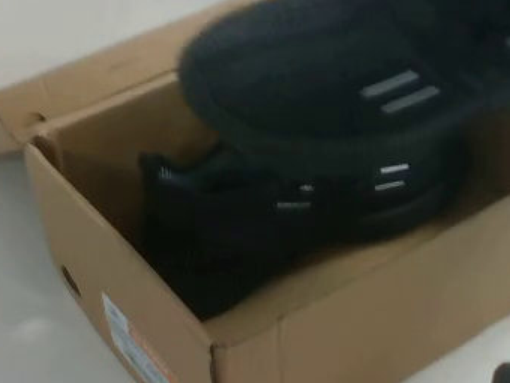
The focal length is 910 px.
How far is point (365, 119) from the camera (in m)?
0.418
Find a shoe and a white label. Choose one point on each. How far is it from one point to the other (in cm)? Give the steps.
Shoe: at (227, 226), depth ≈ 57.1 cm
White label: at (140, 355), depth ≈ 53.7 cm
Gap in the image plane ≈ 9.3 cm
Depth gap = 57.1 − 53.7 = 3.4 cm
Straight-line distance = √(gap in the image plane² + depth gap²) = √(9.3² + 3.4²) = 9.9 cm
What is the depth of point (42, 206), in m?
0.580
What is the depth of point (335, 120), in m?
0.421
